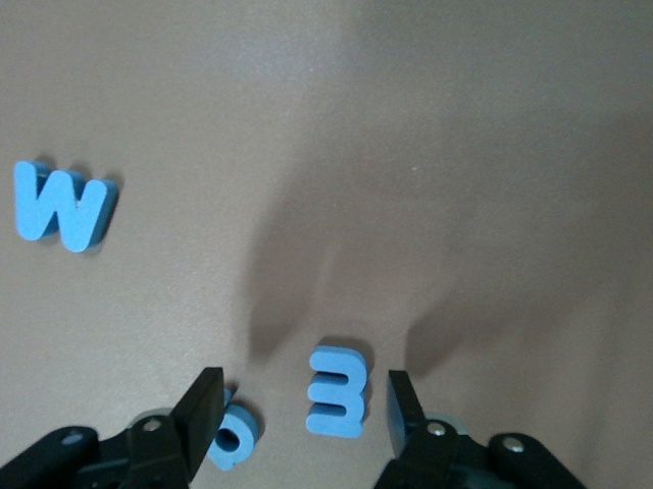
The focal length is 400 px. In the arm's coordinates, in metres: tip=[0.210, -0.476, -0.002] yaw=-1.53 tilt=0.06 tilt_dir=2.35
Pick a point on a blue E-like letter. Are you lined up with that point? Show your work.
Blue E-like letter: pixel (337, 406)
Where the gripper would land: (304, 397)
Offset right in the picture ≈ 0.013 m
Offset up in the picture ≈ -0.007 m
Picture right, in the arm's axes = (cos(yaw), sin(yaw)) = (cos(-1.53), sin(-1.53)) = (0.041, -0.999)
Picture up, in the arm's axes = (-sin(yaw), cos(yaw)) = (0.999, 0.041)
Move = offset right × picture right + offset up × picture up = 0.013 × (0.041, -0.999) + (-0.007) × (0.999, 0.041) = (-0.006, -0.013) m
Target = tip + move = (0.210, -0.476) + (-0.006, -0.013) = (0.204, -0.489) m
Length of the move = √((-0.006)² + (-0.013)²) = 0.014 m
Lined up (within 0.02 m)? 0.014 < 0.02, so yes
